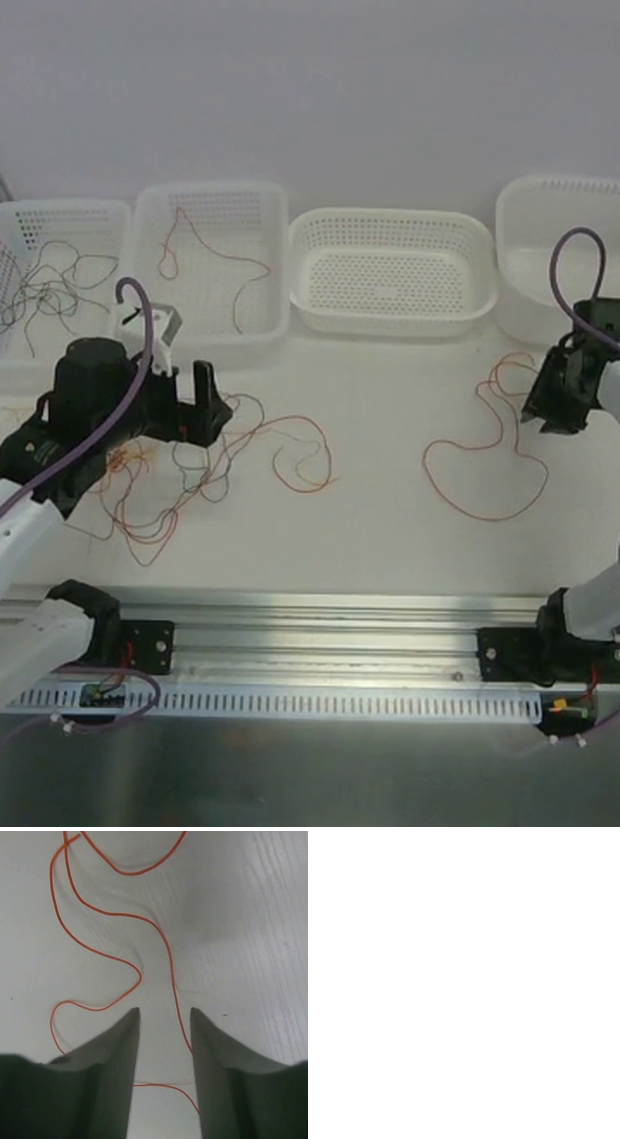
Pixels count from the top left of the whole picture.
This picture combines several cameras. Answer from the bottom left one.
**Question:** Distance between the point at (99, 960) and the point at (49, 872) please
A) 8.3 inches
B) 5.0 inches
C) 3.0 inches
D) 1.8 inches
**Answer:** C) 3.0 inches

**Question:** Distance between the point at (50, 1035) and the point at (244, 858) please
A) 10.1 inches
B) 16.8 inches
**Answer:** A) 10.1 inches

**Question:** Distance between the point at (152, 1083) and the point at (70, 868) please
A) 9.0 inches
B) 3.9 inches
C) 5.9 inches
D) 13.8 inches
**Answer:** A) 9.0 inches

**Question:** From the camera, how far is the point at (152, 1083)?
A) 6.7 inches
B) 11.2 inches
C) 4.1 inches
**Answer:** B) 11.2 inches

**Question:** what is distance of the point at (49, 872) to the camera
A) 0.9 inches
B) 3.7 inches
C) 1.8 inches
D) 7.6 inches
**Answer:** D) 7.6 inches

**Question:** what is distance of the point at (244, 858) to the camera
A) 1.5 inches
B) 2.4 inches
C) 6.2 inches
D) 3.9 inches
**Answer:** C) 6.2 inches

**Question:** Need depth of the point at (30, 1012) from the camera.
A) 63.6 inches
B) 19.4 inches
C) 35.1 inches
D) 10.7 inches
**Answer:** D) 10.7 inches

